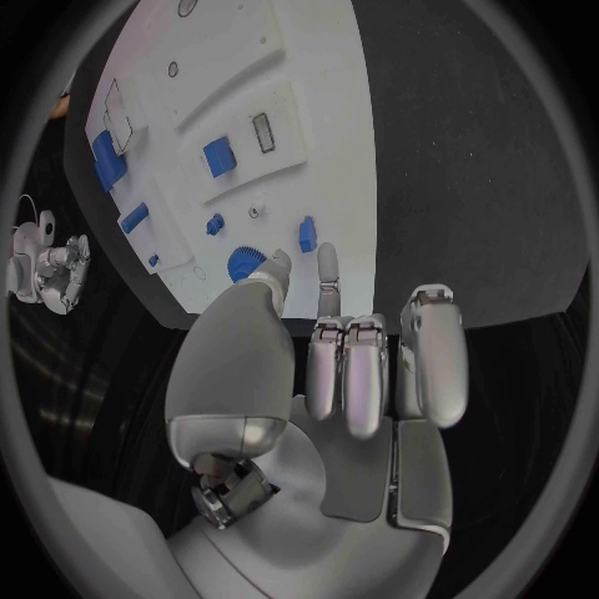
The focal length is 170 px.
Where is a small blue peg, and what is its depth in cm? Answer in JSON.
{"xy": [307, 232], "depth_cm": 13.2}
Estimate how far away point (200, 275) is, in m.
0.23
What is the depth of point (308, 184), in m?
0.12
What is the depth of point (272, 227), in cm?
15.5
